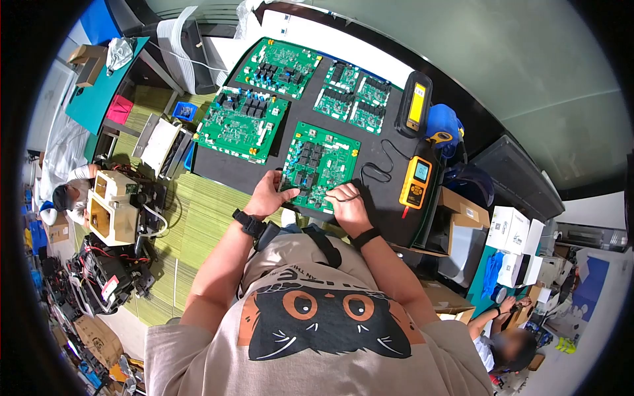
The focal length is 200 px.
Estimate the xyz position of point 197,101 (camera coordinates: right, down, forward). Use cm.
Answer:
(-99.5, -73.5, 113.0)

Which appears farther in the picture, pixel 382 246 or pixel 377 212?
pixel 377 212

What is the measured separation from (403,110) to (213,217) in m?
1.304

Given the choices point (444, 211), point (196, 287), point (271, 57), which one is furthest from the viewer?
point (444, 211)

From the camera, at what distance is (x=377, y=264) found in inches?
15.88

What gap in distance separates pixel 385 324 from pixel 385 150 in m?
0.457

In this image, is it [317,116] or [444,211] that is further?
[444,211]

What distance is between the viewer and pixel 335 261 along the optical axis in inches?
13.76

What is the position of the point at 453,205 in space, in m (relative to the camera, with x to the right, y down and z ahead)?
(0.460, 0.016, 0.665)

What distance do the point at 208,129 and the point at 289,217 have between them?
933 millimetres

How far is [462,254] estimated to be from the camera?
100.0cm

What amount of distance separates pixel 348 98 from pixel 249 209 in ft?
1.265

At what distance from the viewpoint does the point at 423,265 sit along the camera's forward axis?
4.211 ft

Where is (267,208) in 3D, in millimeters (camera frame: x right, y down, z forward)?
(-126, 14, 386)

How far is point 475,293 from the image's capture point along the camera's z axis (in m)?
0.766

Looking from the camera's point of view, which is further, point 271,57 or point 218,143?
point 271,57

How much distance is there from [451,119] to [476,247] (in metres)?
0.778

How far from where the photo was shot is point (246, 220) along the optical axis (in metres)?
0.358

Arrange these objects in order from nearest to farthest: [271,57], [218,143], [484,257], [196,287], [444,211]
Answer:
1. [196,287]
2. [218,143]
3. [271,57]
4. [484,257]
5. [444,211]

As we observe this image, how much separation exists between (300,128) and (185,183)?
121.2 centimetres

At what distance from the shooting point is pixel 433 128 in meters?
0.505

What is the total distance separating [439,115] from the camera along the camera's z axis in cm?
48.7

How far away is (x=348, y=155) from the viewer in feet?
1.699
